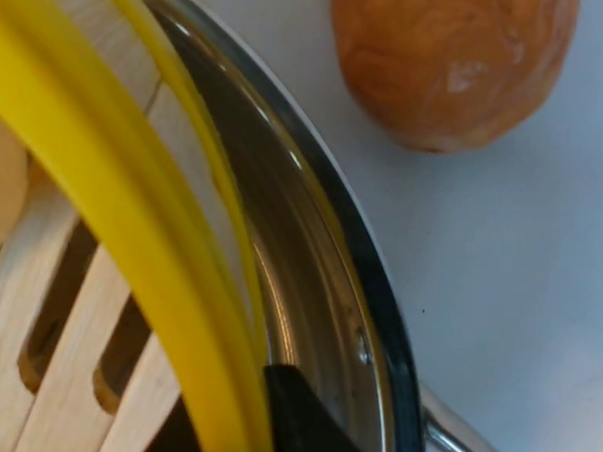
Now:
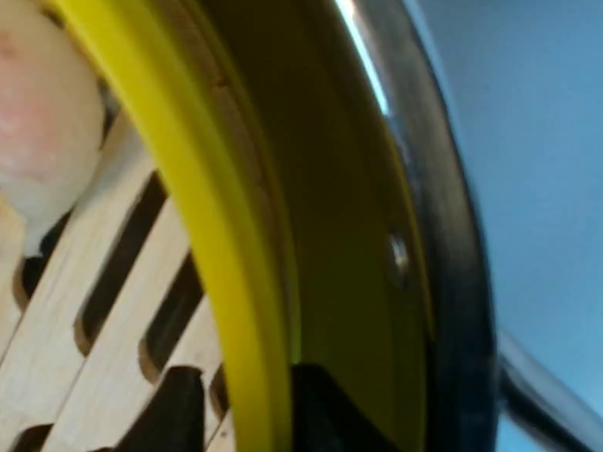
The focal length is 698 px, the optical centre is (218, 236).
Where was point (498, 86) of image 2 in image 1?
[438, 234]
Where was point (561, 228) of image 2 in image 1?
[492, 331]
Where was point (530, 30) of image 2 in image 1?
[456, 198]
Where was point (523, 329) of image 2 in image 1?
[473, 405]
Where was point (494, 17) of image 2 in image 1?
[431, 190]
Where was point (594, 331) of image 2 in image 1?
[524, 406]
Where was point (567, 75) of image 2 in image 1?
[484, 226]
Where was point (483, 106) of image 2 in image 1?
[429, 247]
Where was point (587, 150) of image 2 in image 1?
[504, 276]
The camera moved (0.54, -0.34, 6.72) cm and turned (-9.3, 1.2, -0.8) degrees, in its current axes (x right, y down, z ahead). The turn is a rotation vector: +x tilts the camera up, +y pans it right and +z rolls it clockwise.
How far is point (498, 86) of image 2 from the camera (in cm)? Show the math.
Same point in image 1: (438, 234)
Lens distortion: small
With the camera's turn undone = (438, 234) rotated by (9.3, -1.2, 0.8) degrees = (426, 123)
Parallax in x = 426 − 498 = -72 px
Pixels from centre = 426 − 218 = 208 px
Depth = (focal length × move right − pixels from centre × move ahead) / parallax = (698 × 0.54 − 208 × 6.72) / (-72) = (376.92 − 1397.76) / (-72) = -1020.84 / (-72) = 14.2 cm
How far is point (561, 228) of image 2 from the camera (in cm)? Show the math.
Same point in image 1: (492, 331)
Lens distortion: small
With the camera's turn undone = (492, 331) rotated by (9.3, -1.2, 0.8) degrees = (472, 220)
Parallax in x = 472 − 561 = -89 px
Pixels from centre = 472 − 218 = 254 px
Depth = (focal length × move right − pixels from centre × move ahead) / parallax = (698 × 0.54 − 254 × 6.72) / (-89) = (376.92 − 1706.88) / (-89) = -1329.96 / (-89) = 14.9 cm
